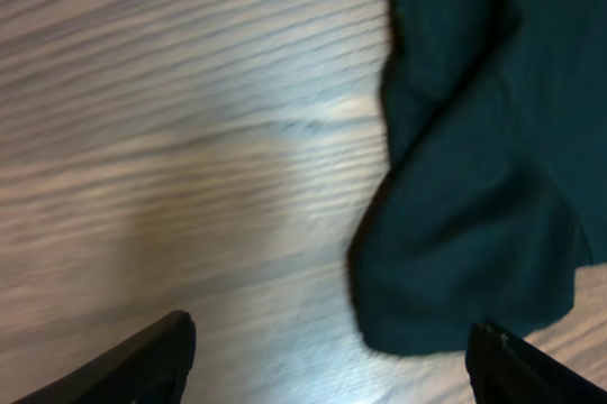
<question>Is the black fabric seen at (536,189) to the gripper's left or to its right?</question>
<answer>Right.</answer>
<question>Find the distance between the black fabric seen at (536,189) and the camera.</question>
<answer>20.5 cm.</answer>
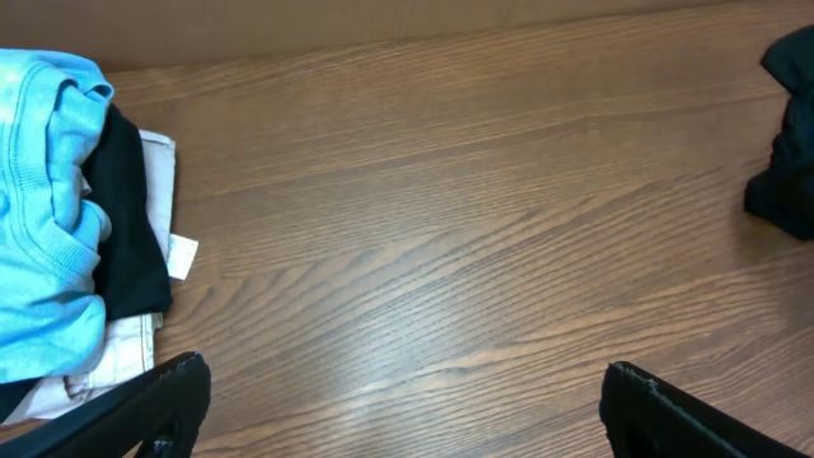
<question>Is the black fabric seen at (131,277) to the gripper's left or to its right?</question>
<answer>Left.</answer>
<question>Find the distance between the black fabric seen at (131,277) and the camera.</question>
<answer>29.7 cm.</answer>
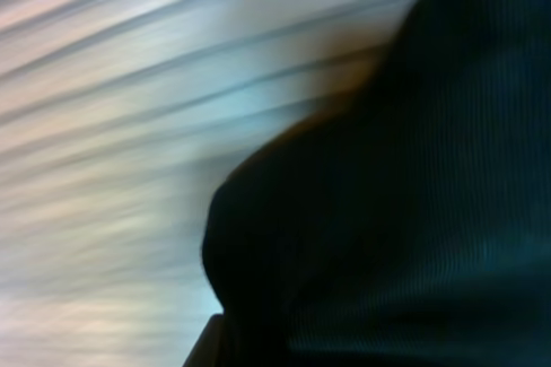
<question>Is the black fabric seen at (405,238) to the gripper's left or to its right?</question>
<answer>Right.</answer>
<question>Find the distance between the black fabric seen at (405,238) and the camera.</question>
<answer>10.1 cm.</answer>
